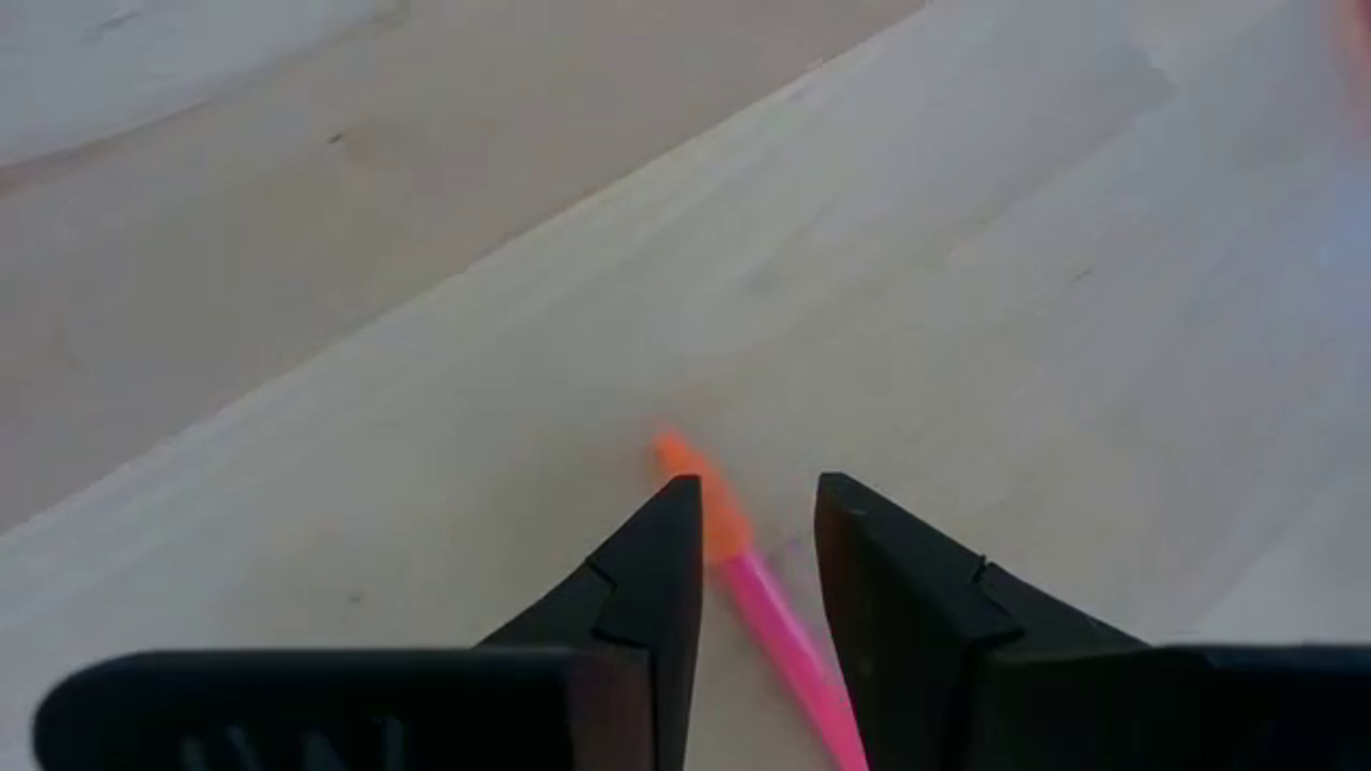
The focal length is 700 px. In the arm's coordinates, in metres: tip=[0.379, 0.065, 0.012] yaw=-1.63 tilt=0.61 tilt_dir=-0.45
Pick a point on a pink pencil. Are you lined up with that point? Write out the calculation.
Pink pencil: pixel (731, 555)
Spot straight below the gripper: (723, 516)
Gap right in the image ≈ 0.001 m
Gap up in the image ≈ -0.007 m
Image right, in the arm's axes = (cos(yaw), sin(yaw)) = (cos(-1.63), sin(-1.63)) = (-0.059, -0.998)
Image up, in the arm's axes = (-sin(yaw), cos(yaw)) = (0.998, -0.059)
Move = gap right * image right + gap up * image up = 0.001 * (-0.059, -0.998) + (-0.007) * (0.998, -0.059) = (-0.007, -0.001) m
Goal = tip + move = (0.379, 0.065) + (-0.007, -0.001) = (0.372, 0.064) m
Length of the move = sqrt((-0.007)^2 + (-0.001)^2) = 0.007 m
Lined up (within 0.02 m)? 0.007 < 0.02, so yes
